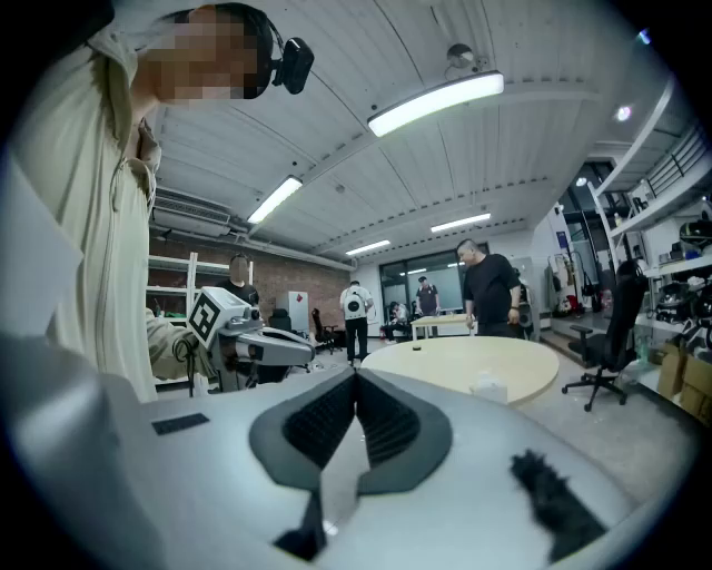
Is the distance from the camera to the spot at (214, 228) greater than the distance to the spot at (472, 381)? Yes or no?
yes
Is the distance from the camera to the spot at (320, 340) greater than the distance to the spot at (250, 236)? Yes or no?
yes
Is the distance from the camera to the spot at (432, 216) greater than the distance to the spot at (339, 273)? Yes or no?
no
camera to the spot at (450, 158) distance pls
I need it in meters. Use a full sentence.
In this image, the depth of the spot at (450, 158) is roughly 1.77 m.
How far from the spot at (320, 340) is the spot at (450, 158) in meters? Use a full sentence.
The estimated distance from the spot at (320, 340) to the spot at (450, 158) is 4.20 m.
